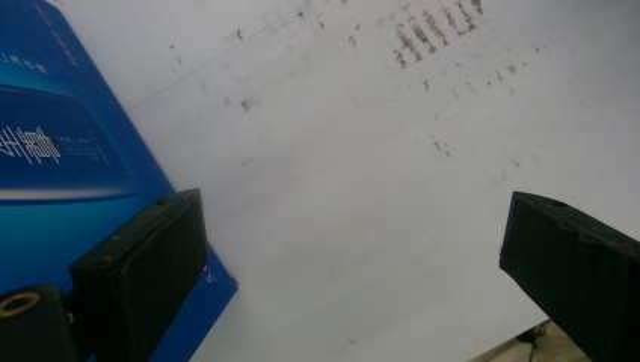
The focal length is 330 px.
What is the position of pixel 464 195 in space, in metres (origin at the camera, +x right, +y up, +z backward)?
(0.108, -0.010, -0.245)

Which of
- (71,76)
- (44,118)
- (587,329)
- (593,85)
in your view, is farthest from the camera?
(593,85)

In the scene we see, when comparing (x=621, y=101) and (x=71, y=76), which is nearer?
(x=71, y=76)

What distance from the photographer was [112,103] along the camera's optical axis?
22.7 centimetres

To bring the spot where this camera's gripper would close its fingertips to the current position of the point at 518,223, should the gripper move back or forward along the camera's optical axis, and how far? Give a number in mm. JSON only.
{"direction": "back", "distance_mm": 27}

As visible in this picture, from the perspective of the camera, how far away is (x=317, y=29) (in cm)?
23.5

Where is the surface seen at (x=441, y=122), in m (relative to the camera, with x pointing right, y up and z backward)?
(0.089, 0.043, -0.240)

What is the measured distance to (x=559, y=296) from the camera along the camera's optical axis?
73mm

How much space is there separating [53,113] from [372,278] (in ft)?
0.733

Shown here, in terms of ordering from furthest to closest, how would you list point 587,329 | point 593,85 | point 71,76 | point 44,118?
point 593,85 > point 71,76 > point 44,118 > point 587,329

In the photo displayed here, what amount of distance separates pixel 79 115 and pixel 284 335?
0.671 feet

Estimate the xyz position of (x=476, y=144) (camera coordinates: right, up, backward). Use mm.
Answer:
(115, 28, -241)

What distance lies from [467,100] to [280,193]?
15.4cm

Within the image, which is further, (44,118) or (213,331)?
(213,331)

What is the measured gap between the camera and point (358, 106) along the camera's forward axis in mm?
239

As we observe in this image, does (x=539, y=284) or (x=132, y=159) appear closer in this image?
(x=539, y=284)

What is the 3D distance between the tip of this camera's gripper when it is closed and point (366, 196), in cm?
13.4

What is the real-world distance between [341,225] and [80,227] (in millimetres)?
160

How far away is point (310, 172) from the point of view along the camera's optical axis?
24.3 cm

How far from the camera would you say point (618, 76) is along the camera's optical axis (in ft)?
0.775

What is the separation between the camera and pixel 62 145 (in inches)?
6.31

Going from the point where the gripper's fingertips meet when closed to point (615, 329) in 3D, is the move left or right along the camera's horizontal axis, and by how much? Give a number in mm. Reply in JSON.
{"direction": "right", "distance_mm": 45}

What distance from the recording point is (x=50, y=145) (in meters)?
0.153

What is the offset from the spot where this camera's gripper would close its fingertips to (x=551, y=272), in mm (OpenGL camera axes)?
(44, -14, 39)

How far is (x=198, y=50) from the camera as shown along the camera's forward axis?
9.30 inches

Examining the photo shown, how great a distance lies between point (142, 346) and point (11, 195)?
0.105 m

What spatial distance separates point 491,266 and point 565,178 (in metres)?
0.085
